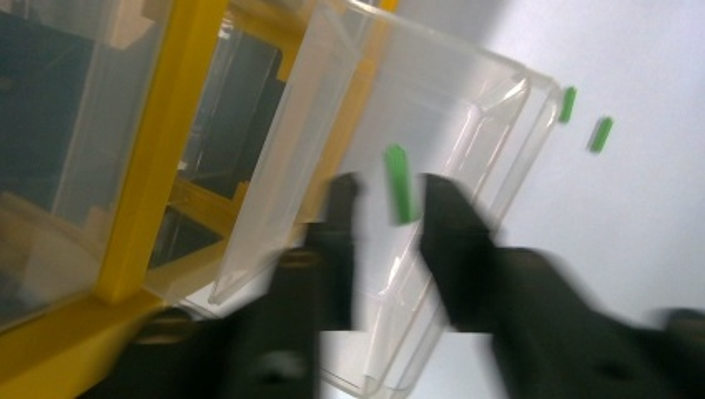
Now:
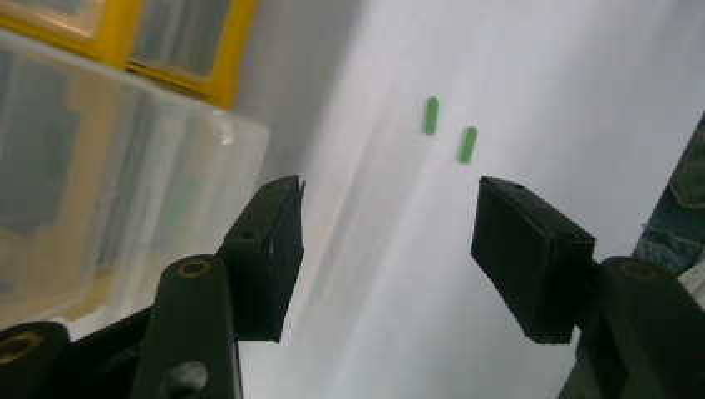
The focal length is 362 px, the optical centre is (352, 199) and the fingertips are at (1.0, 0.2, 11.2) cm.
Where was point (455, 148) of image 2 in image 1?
[587, 137]
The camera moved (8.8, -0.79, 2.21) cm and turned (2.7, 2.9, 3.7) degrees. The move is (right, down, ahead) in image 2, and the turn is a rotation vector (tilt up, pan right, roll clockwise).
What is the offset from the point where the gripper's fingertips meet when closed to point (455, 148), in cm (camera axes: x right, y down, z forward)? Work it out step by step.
Match in image 1: (587, 137)
Lens distortion: small
Without the rotation = (587, 137) rotated by (-2.7, -2.9, -3.7) degrees = (556, 142)
Disparity in x = 556 - 455 = 101 px
Pixels from centre = 556 - 352 = 204 px
Depth = (focal length * move right - pixels from centre * move ahead) / disparity = (362 * 8.8 - 204 * 2.21) / 101 = (3185.6 - 450.84) / 101 = 2734.76 / 101 = 27.1 cm
Right of the camera = (x - centre x) * depth / focal length = (455 - 352) * 27.1 / 362 = 7.7 cm
Down from the camera = (y - centre y) * depth / focal length = (148 - 199) * 27.1 / 362 = -3.8 cm
From the fingertips = (right, down, depth) - fingertips = (7.7, -3.8, 27.1) - (1.0, 0.2, 11.2) = (6.7, -4.0, 15.9) cm
Would the fingertips close on that exact spot? no
